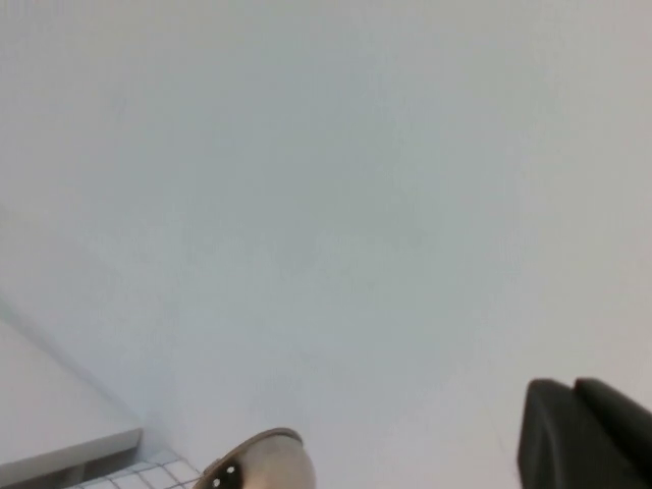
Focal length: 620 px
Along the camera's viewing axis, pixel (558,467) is 9.1 centimetres out.
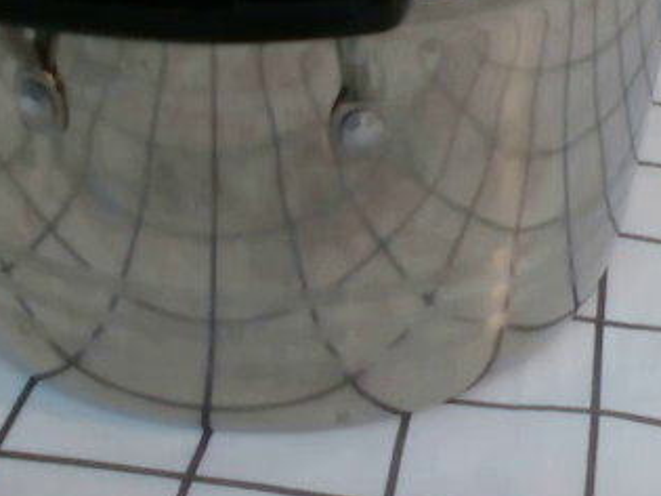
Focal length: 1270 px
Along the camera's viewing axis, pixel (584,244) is 32.9 centimetres out.
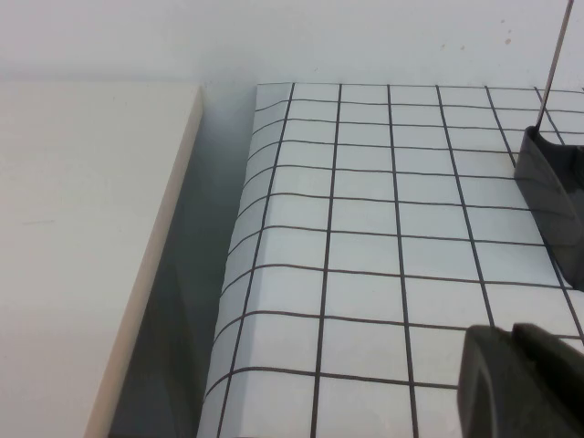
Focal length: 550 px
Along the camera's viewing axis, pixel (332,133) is 46.8 centimetres out.
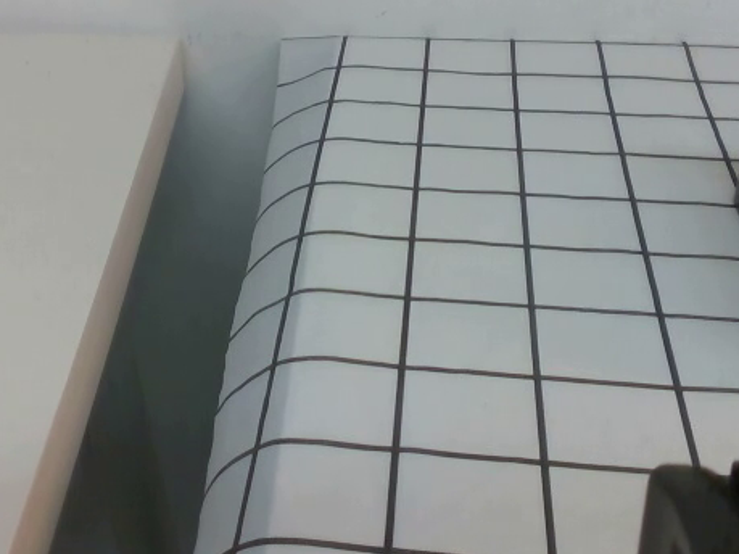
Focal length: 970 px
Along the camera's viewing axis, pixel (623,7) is 53.0 centimetres out.
